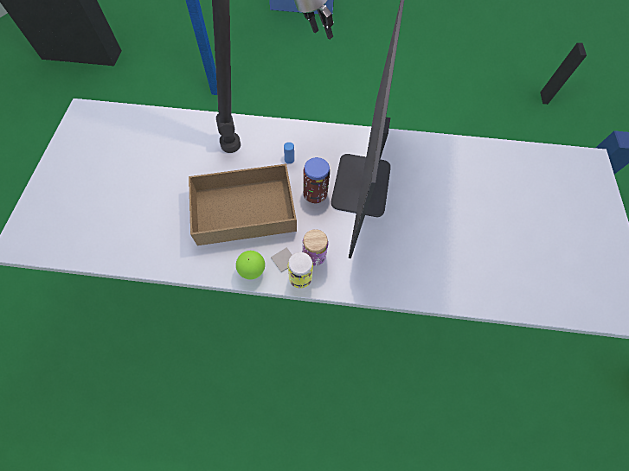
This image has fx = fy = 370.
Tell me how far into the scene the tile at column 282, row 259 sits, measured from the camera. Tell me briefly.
Somewhere near 106.9 cm.

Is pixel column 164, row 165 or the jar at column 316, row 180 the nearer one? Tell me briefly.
The jar at column 316, row 180, it seems.

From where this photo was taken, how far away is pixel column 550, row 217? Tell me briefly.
117.0 cm.

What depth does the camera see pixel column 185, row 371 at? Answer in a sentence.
Pixel column 185, row 371 sits about 163.2 cm away.

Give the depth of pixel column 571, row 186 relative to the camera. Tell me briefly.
Approximately 122.4 cm.

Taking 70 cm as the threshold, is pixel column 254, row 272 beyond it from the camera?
Yes.

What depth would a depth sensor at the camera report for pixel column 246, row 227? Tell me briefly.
103.8 cm or so.

